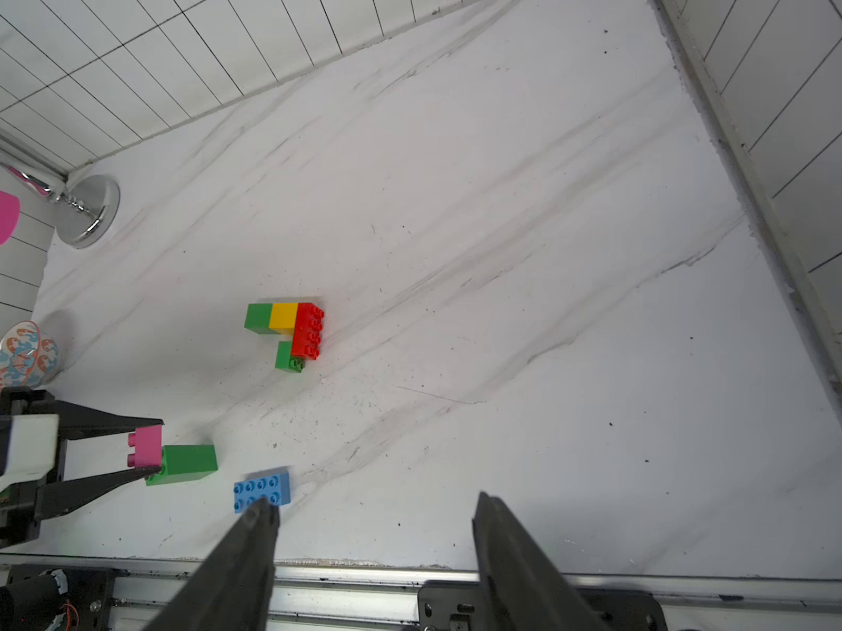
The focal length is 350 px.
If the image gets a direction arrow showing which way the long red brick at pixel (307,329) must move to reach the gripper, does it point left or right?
right

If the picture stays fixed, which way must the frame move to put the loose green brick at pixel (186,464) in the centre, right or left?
left

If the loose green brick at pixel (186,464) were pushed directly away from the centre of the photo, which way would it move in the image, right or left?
left

